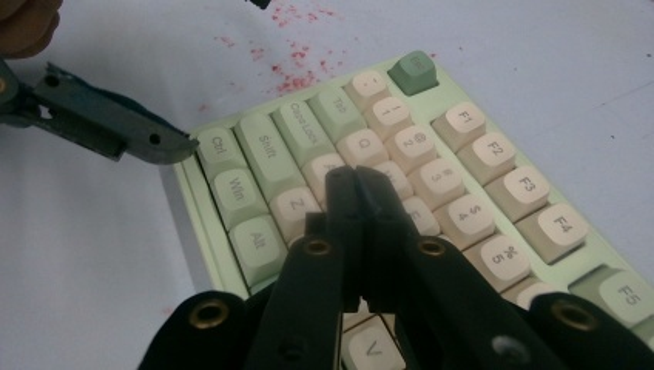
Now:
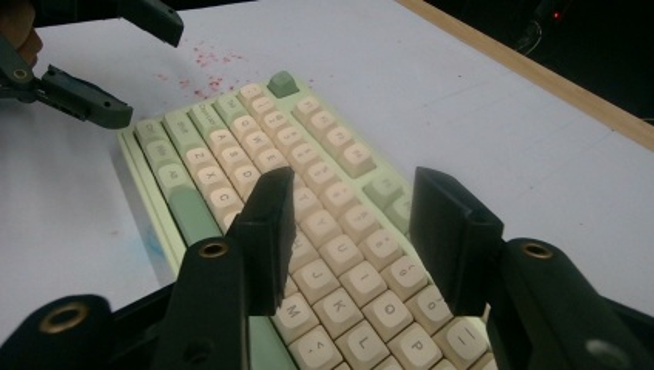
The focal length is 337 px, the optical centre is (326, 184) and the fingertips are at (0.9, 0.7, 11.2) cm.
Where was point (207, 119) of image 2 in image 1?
[303, 131]
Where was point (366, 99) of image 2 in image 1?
[516, 90]
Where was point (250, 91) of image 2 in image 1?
[368, 84]
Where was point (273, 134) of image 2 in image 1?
[411, 169]
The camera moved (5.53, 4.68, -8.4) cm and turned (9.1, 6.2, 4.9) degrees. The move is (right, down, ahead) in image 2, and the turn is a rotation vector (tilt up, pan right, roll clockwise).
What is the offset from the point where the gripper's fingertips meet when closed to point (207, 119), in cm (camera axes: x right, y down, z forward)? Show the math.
In image 1: (303, 131)
Lens distortion: small
With the camera's turn undone = (303, 131) rotated by (-9.1, -6.2, -4.9) degrees = (264, 188)
Parallax in y = 188 - 119 = 69 px
Pixels from centre = 188 - 184 = 4 px
Depth = (focal length · move down - pixels from centre · move ahead) / parallax = (337 · 4.68 - 4 · (-8.4)) / 69 = (1577.16 - (-33.6)) / 69 = 1610.76 / 69 = 23.3 cm
Right of the camera = (x - centre x) · depth / focal length = (207 - 326) · 23.3 / 337 = -8.2 cm
Down from the camera = (y - centre y) · depth / focal length = (119 - 184) · 23.3 / 337 = -4.5 cm
From the fingertips = (right, down, depth) - fingertips = (-8.2, -4.5, 23.3) - (0.9, 0.7, 11.2) = (-9.1, -5.2, 12.1) cm
Between the fingers? no
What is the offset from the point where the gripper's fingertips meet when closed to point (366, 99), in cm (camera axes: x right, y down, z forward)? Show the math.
In image 1: (516, 90)
Lens distortion: small
With the camera's turn undone = (516, 90) rotated by (-9.1, -6.2, -4.9) degrees = (460, 136)
Parallax in x = 460 - 366 = 94 px
Pixels from centre = 460 - 326 = 134 px
Depth = (focal length · move right - pixels from centre · move ahead) / parallax = (337 · 5.53 - 134 · (-8.4)) / 94 = (1863.61 - (-1125.6)) / 94 = 2989.21 / 94 = 31.8 cm
Right of the camera = (x - centre x) · depth / focal length = (366 - 326) · 31.8 / 337 = 3.8 cm
Down from the camera = (y - centre y) · depth / focal length = (99 - 184) · 31.8 / 337 = -8.0 cm
From the fingertips = (right, down, depth) - fingertips = (3.8, -8.0, 31.8) - (0.9, 0.7, 11.2) = (2.9, -8.7, 20.6) cm
Between the fingers? no
